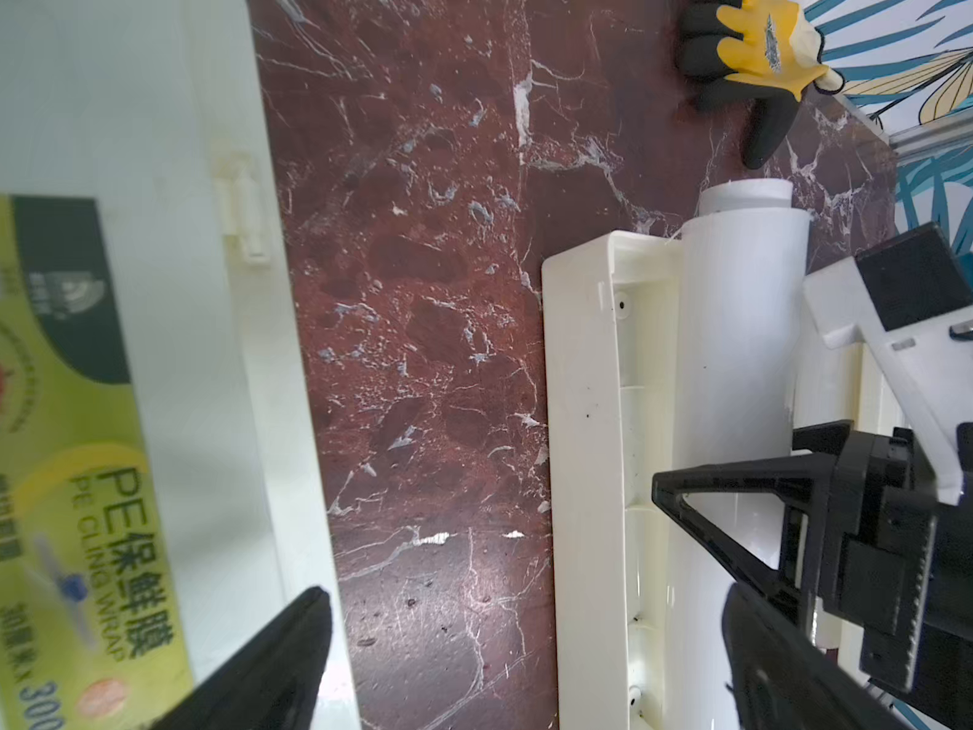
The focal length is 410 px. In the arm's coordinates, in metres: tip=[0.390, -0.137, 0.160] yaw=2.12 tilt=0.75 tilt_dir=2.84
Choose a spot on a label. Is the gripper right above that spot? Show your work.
Label: at (48, 481)
Where the gripper would land: (367, 474)
Offset right in the picture ≈ -0.088 m
Offset up in the picture ≈ 0.028 m
Picture right, in the arm's axes = (cos(yaw), sin(yaw)) = (cos(2.12), sin(2.12)) = (-0.522, 0.853)
Picture up, in the arm's axes = (-sin(yaw), cos(yaw)) = (-0.853, -0.522)
Move = offset right × picture right + offset up × picture up = -0.088 × (-0.522, 0.853) + 0.028 × (-0.853, -0.522) = (0.022, -0.090) m
Target = tip + move = (0.390, -0.137) + (0.022, -0.090) = (0.412, -0.227) m
Distance to move = √(0.022² + (-0.090)²) = 0.093 m
Lined up (within 0.02 m)? 0.093 ≥ 0.02, so no
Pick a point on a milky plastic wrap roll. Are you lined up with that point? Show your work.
Milky plastic wrap roll: at (745, 239)
Where the gripper would land: (367, 474)
Offset right in the picture ≈ 0.130 m
Offset up in the picture ≈ 0.102 m
Picture right, in the arm's axes = (cos(yaw), sin(yaw)) = (cos(2.12), sin(2.12)) = (-0.522, 0.853)
Picture up, in the arm's axes = (-sin(yaw), cos(yaw)) = (-0.853, -0.522)
Move = offset right × picture right + offset up × picture up = 0.130 × (-0.522, 0.853) + 0.102 × (-0.853, -0.522) = (-0.155, 0.058) m
Target = tip + move = (0.390, -0.137) + (-0.155, 0.058) = (0.235, -0.079) m
Distance to move = √((-0.155)² + 0.058²) = 0.165 m
Lined up (within 0.02 m)? 0.165 ≥ 0.02, so no
